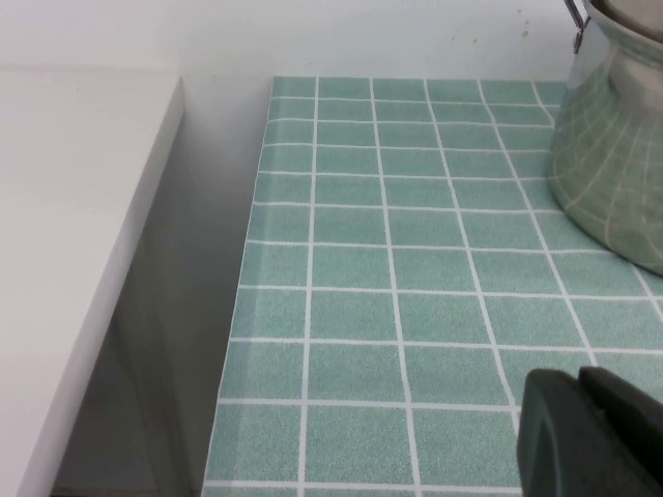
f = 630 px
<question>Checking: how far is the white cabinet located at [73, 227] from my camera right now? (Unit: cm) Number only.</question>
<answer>40.3</answer>
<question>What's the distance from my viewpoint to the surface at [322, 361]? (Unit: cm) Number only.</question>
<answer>31.6</answer>
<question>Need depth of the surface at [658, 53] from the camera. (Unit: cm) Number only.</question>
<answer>31.6</answer>
